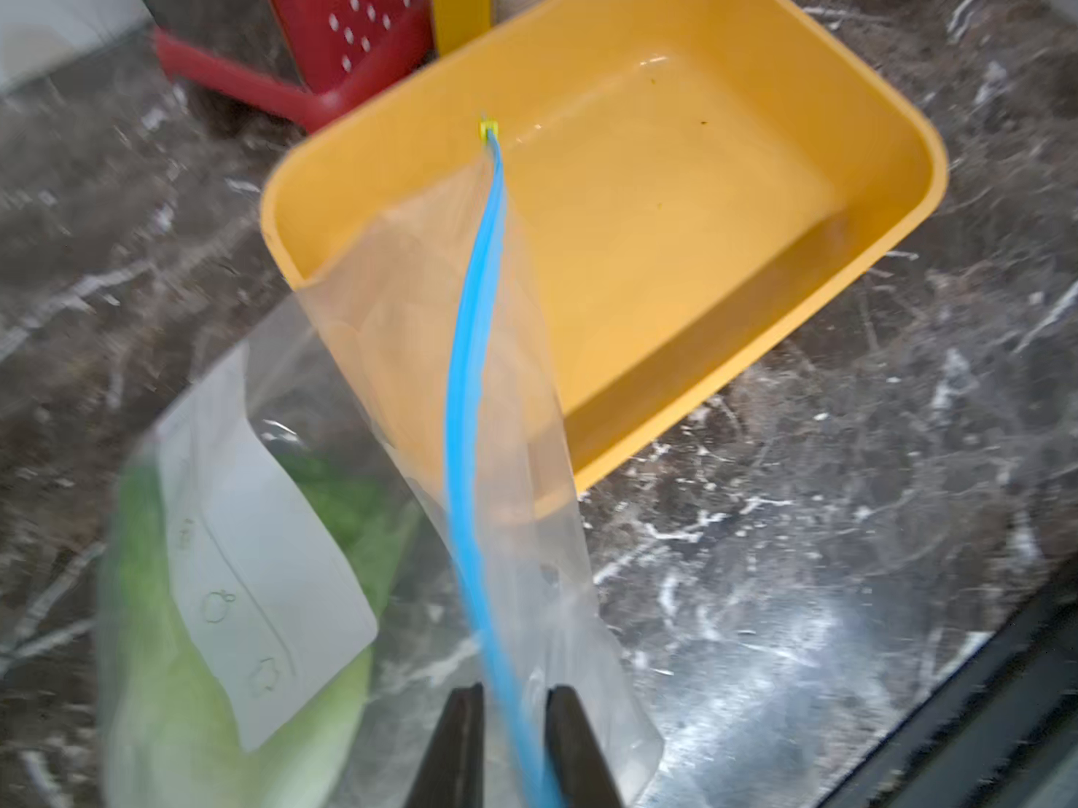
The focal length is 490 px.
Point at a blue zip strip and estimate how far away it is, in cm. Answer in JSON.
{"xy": [538, 769], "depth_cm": 7.5}
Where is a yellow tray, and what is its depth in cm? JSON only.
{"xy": [722, 165], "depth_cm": 36.6}
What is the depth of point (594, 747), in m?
0.076
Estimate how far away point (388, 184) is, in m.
0.330
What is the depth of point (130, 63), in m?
0.404
